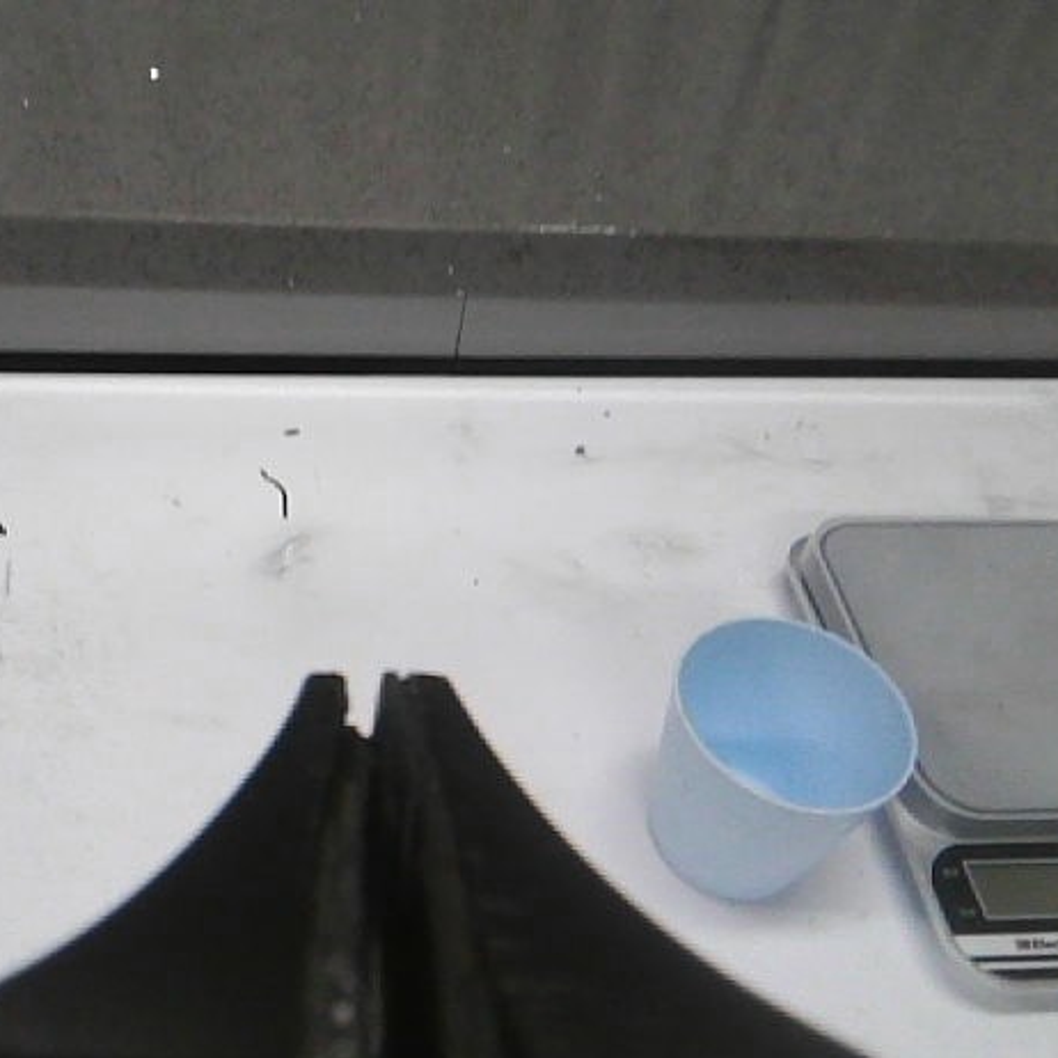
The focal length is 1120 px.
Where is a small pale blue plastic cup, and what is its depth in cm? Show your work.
Location: (786, 733)
Edges: (655, 842), (866, 655)
Size in the image = sqrt((866 - 655)**2 + (842 - 655)**2) = 282 px
Real size ~ 10.0 cm
Depth = focal length * real size / size in the image = 1120 * 10.0 / 282 = 39.7 cm
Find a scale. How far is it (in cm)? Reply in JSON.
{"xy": [990, 617], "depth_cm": 45.7}
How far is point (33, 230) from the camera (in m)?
0.523
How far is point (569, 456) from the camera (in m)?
0.565
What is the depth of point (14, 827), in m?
0.402
